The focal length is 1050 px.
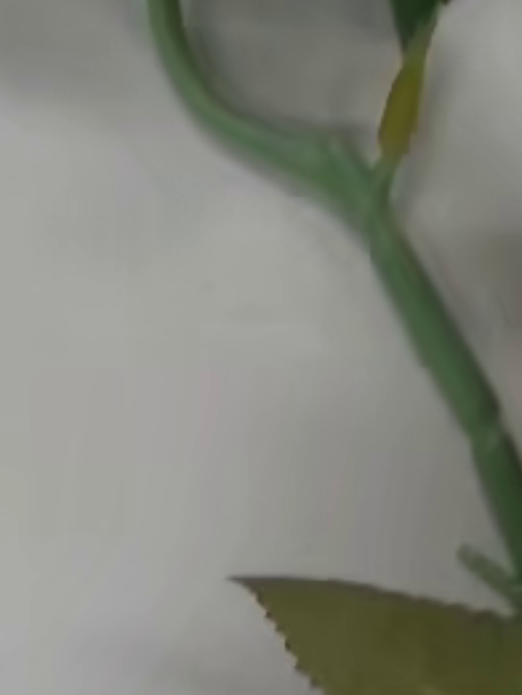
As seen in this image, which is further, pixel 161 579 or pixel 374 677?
pixel 161 579

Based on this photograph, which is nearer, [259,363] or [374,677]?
[374,677]

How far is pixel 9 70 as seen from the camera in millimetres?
160

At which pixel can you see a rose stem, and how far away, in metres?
(462, 408), 0.141 metres

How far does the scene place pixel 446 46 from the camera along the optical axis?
0.15 meters

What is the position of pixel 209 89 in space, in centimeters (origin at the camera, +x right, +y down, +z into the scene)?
(-0.7, -3.5, 15.4)

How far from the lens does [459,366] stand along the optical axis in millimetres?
142

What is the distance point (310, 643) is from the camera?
0.375 feet

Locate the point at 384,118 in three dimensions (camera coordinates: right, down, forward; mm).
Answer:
(17, -30, 147)

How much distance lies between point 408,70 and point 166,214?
3.8 cm

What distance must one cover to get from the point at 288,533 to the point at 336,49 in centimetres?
6.8

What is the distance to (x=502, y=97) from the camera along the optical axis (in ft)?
0.49

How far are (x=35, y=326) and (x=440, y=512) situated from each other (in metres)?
0.06

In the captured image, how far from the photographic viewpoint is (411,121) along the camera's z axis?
14.7cm

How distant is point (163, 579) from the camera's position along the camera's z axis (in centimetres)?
14.3

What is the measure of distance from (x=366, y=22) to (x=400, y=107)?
0.61 inches

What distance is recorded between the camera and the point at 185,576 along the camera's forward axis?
14.3 cm
